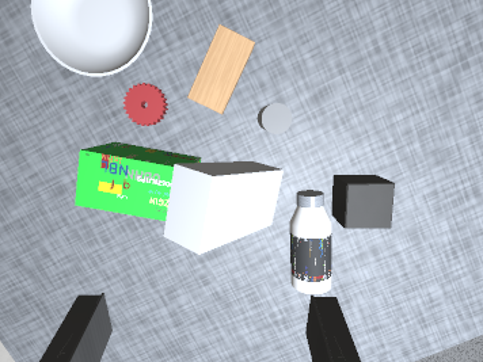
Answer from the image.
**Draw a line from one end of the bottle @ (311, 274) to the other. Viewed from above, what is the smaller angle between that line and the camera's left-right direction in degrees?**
87

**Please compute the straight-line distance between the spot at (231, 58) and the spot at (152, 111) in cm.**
10.3

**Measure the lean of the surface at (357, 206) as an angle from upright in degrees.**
90

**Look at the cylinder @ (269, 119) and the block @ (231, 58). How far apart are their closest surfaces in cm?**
3.6

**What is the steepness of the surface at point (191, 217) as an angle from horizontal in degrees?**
34

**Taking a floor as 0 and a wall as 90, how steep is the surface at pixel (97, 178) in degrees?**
0

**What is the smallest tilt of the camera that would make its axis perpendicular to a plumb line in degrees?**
78

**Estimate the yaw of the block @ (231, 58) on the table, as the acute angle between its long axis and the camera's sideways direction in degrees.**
64

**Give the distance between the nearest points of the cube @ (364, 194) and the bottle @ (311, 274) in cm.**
0.7

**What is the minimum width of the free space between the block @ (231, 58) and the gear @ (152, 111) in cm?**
2.7

